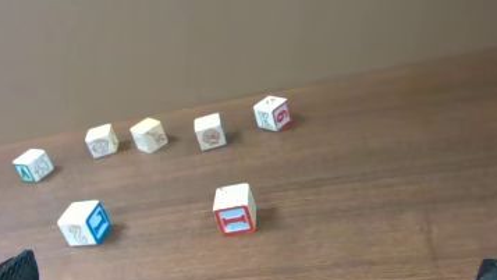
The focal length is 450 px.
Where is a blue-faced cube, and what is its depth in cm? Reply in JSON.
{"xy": [84, 223], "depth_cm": 40.7}
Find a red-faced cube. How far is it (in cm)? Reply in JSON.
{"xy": [234, 208], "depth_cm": 37.7}
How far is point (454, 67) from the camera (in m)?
0.562
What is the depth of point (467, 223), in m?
0.336
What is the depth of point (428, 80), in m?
0.553
